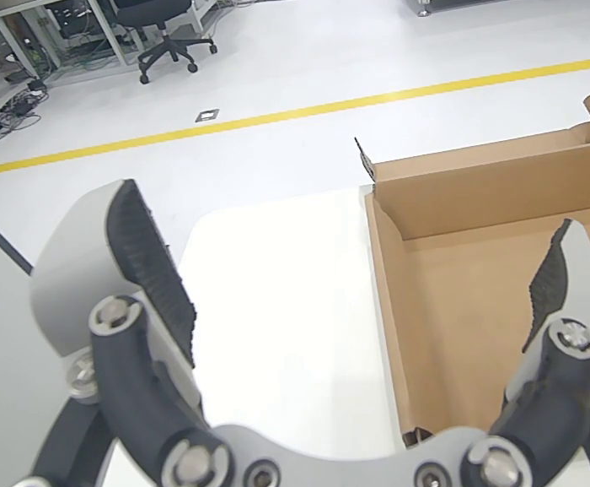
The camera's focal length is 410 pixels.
Operator: Looking at this photo, what's the depth of pixel [553, 370]? No need to be exact.
Robot: 3 in.
Operator: distance from camera to pixel [260, 146]? No need to be exact.
Robot: 79 in.
Operator: Tell me the distance from the camera to pixel [518, 187]. No need to be exact.
Robot: 14 in.
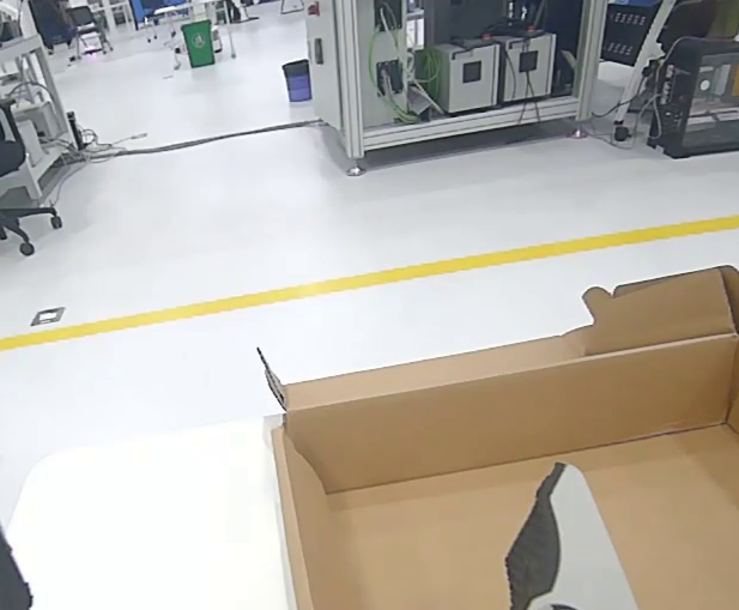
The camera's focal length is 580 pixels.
Operator: Looking at this photo, what's the depth of pixel [551, 13]? No need to be exact.
Robot: 136 in.
Operator: distance from camera to pixel [369, 234]? No need to be exact.
Robot: 101 in.
Operator: Tell me the distance from the camera to pixel [407, 54]. No need to be exact.
Robot: 123 in.
